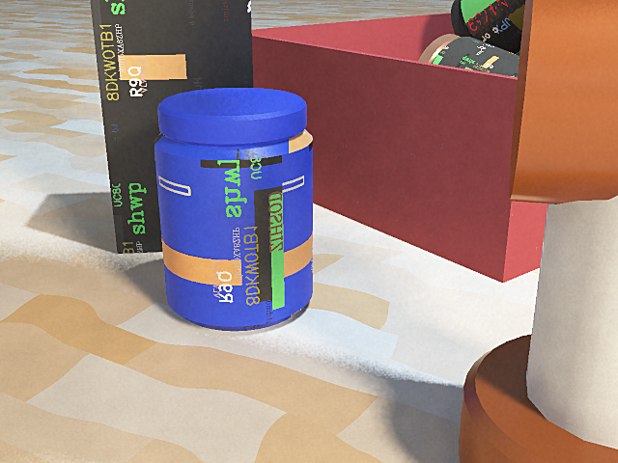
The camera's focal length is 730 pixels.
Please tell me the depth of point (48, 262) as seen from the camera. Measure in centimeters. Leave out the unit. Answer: 46.6
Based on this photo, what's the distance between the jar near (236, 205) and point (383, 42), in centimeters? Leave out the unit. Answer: 41.8
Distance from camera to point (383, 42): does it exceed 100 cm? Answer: no
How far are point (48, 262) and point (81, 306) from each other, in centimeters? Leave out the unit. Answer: 7.1
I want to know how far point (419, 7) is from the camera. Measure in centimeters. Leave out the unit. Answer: 228.5
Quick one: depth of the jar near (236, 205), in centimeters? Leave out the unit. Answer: 35.2
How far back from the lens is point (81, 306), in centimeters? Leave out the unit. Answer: 41.0
